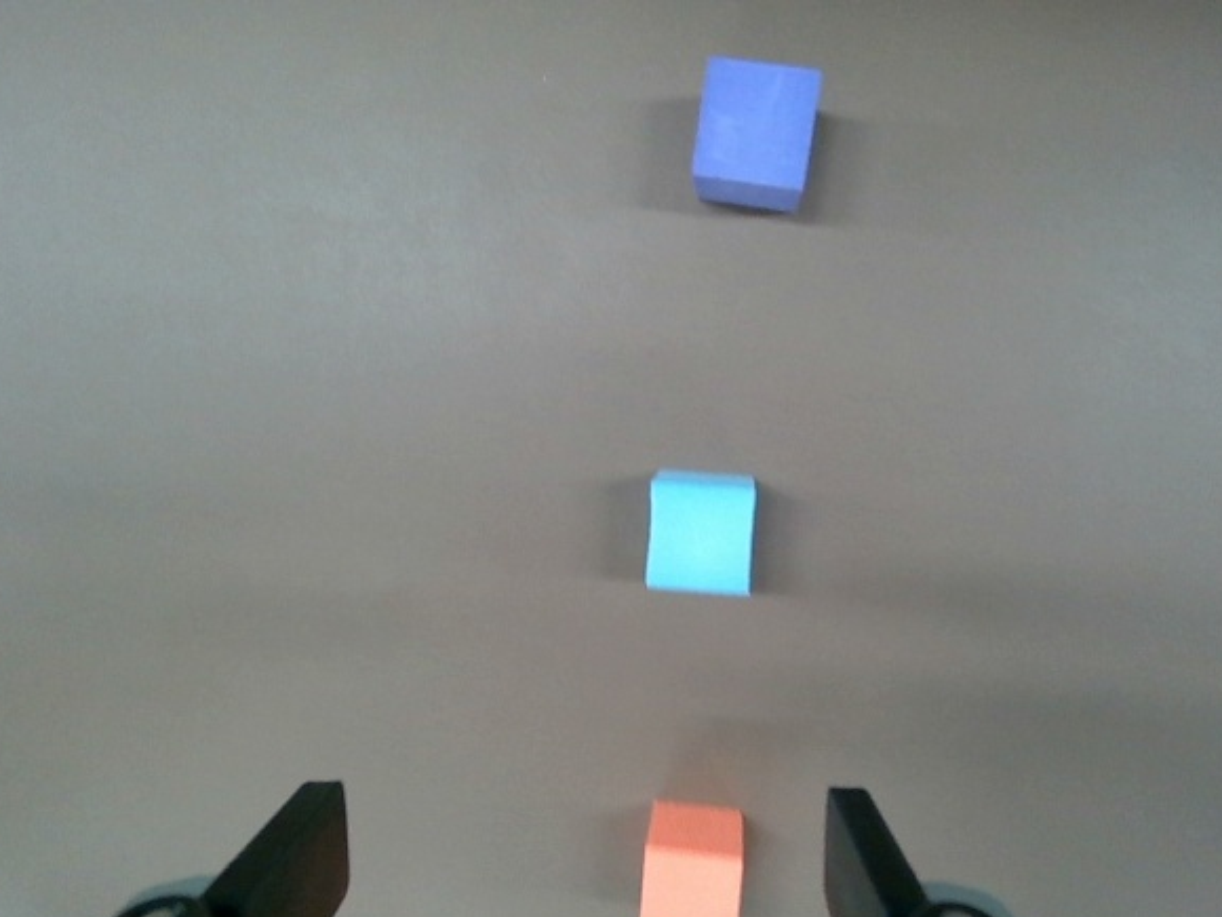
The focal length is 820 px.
how wide the purple cube at pixel 759,133 is?

0.060 m

Could you estimate how far the orange cube at pixel 694,875 is from the camera?

0.503 m

need distance the blue cube at pixel 702,532 to the purple cube at pixel 759,133

0.216 m

Give the depth of the blue cube at pixel 702,532 relative to the camera.

0.463 m

